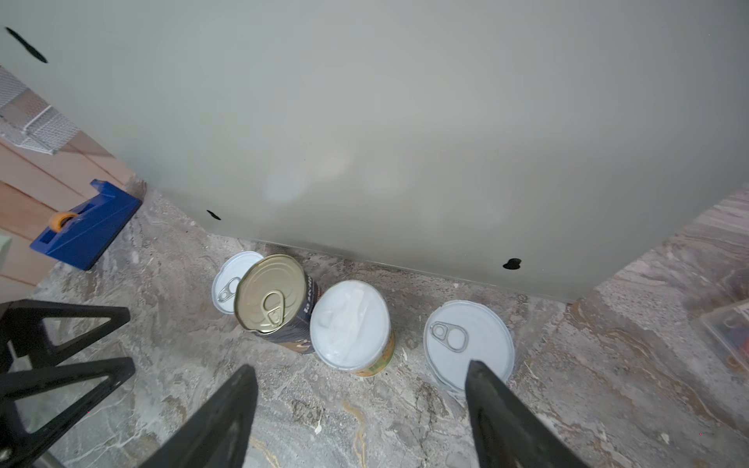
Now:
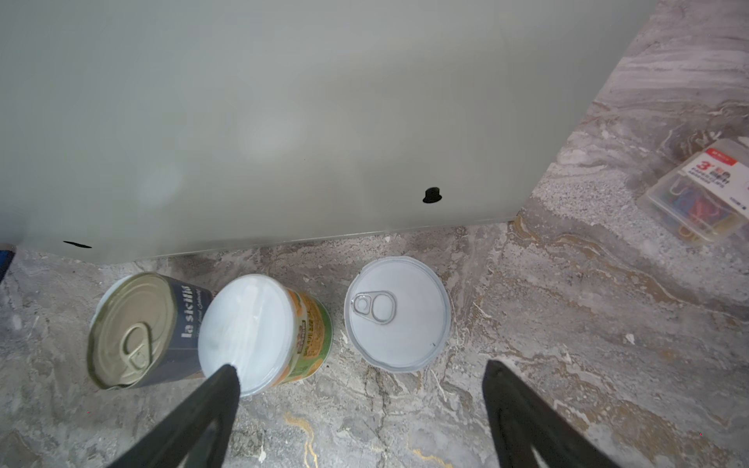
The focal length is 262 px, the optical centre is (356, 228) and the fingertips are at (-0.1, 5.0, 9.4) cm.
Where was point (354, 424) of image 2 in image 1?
[402, 429]
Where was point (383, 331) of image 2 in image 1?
[453, 357]
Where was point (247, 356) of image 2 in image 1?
[350, 341]
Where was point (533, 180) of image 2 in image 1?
[602, 277]
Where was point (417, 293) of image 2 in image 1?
[487, 336]
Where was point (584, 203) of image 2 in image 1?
[641, 309]
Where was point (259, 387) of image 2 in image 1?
[356, 366]
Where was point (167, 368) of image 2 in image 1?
[288, 330]
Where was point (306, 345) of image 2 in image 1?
[385, 349]
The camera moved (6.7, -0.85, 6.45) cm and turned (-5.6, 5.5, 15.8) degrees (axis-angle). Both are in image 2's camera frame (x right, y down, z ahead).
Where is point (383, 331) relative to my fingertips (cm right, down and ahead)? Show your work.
Same point in image 1: (453, 357)
Lens distortion: small
Without the rotation = (453, 357) rotated by (5.6, -5.5, -15.8) degrees = (448, 298)
Shift in x = 448 - 383 = 65 px
Pixels from centre = 448 - 356 = 92 px
Depth = (focal length * move right - pixels from centre * move ahead) / shift = (262 * 6.7 - 92 * 6.45) / 65 = (1755.4 - 593.4) / 65 = 1162 / 65 = 17.9 cm
Right of the camera ≈ 1.9 cm
Down from the camera ≈ 6.6 cm
From the fingertips = (right, down, depth) - fingertips = (1.9, 6.6, 17.9) - (-0.1, 5.0, 9.4) = (2.0, 1.6, 8.5) cm
Between the fingers? no
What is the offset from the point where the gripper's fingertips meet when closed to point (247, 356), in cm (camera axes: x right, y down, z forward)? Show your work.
Same point in image 1: (350, 341)
Lens distortion: small
Without the rotation = (350, 341) rotated by (5.6, -5.5, -15.8) degrees = (352, 313)
Shift in x = 352 - 247 = 105 px
Pixels from centre = 352 - 356 = -4 px
Depth = (focal length * move right - pixels from centre * move ahead) / shift = (262 * 6.7 - (-4) * 6.45) / 105 = (1755.4 - (-25.8)) / 105 = 1781.2 / 105 = 17.0 cm
Right of the camera ≈ -7.0 cm
Down from the camera ≈ 7.8 cm
From the fingertips = (right, down, depth) - fingertips = (-7.0, 7.8, 17.0) - (-0.1, 5.0, 9.4) = (-6.9, 2.8, 7.6) cm
Between the fingers? no
